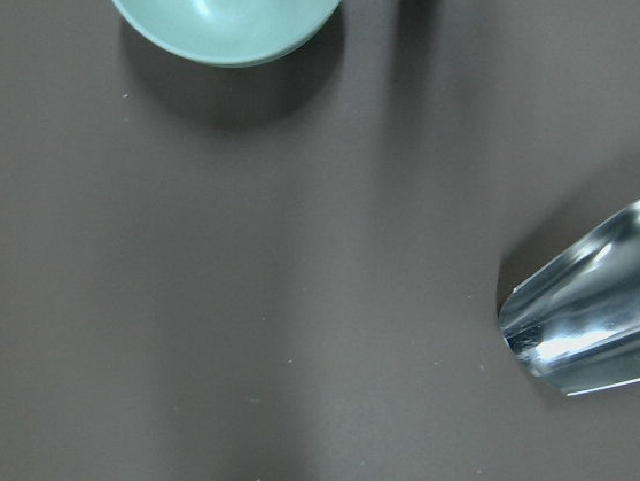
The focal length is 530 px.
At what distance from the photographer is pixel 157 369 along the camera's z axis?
1.067 feet

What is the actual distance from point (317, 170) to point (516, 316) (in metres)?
0.145

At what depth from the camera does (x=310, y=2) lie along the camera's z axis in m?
0.303

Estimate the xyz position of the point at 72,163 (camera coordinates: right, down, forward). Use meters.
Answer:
(-0.151, -0.047, 0.322)

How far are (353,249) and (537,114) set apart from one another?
136 mm

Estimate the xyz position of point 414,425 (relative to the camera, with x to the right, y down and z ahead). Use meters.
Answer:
(0.057, 0.112, 0.324)

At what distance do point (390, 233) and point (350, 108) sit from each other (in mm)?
79

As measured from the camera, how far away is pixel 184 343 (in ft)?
1.065

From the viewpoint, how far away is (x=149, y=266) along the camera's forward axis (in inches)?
12.74

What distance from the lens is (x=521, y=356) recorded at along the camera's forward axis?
31.7 cm

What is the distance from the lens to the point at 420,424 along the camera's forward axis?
1.062 ft

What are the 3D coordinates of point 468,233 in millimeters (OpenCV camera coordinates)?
(89, -4, 320)

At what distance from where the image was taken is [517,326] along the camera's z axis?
31.2cm

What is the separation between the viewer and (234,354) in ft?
1.064

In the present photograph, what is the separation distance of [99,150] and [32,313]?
0.109m

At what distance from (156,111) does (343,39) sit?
121 mm

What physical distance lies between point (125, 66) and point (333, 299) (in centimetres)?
18.9

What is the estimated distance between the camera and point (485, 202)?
1.046 ft
